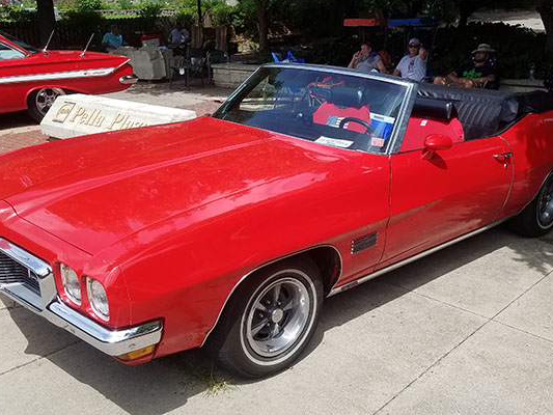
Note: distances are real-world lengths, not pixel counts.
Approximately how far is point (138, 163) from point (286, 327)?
4.35ft

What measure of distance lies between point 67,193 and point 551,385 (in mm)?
2839

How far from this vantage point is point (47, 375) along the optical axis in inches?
130

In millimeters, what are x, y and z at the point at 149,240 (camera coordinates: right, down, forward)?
(-571, 147, 2667)

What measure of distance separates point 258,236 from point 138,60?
41.3ft

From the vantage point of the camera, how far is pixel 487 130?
497 centimetres

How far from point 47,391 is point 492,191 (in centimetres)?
324

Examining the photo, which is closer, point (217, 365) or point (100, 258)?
point (100, 258)

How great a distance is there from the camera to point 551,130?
4.92 meters

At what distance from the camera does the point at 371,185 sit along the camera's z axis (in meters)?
3.50

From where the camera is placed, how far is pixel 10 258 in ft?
10.0

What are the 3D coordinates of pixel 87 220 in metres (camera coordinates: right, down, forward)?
(-0.92, 0.06, 2.89)

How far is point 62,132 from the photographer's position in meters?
7.85

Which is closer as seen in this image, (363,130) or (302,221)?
(302,221)

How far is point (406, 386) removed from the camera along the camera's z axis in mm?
3236

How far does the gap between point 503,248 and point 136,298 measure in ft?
11.8

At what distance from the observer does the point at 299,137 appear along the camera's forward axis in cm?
395

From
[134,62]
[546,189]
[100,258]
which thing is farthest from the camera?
[134,62]

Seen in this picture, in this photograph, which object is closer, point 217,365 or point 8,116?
point 217,365

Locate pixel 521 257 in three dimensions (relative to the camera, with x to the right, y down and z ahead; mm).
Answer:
(2032, 418, 4901)

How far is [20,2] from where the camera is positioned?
41562 mm

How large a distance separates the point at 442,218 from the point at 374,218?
29.3 inches

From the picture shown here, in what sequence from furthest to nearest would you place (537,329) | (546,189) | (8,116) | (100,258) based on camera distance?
(8,116) → (546,189) → (537,329) → (100,258)
